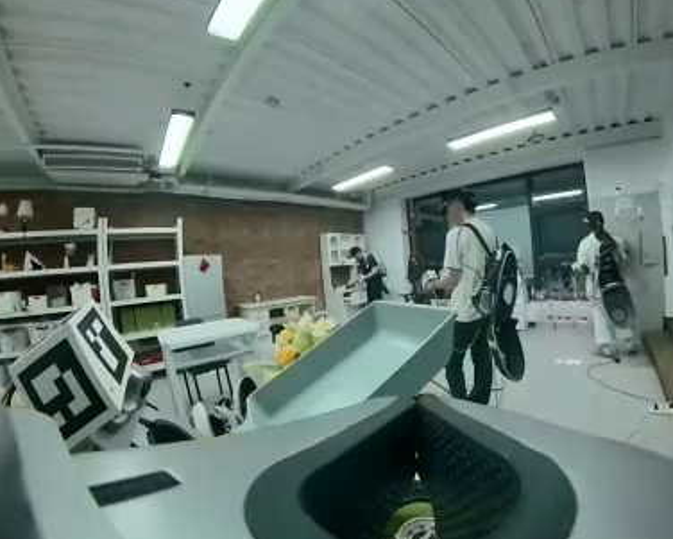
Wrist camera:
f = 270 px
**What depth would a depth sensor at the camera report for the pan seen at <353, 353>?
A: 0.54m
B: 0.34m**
B: 0.34m

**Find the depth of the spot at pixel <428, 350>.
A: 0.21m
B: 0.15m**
A: 0.21m

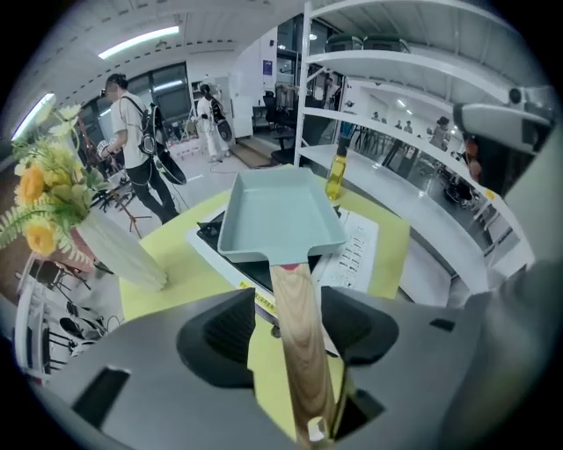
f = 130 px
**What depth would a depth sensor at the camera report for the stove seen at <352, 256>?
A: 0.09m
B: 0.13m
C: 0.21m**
C: 0.21m

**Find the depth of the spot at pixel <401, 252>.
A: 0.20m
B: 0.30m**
B: 0.30m

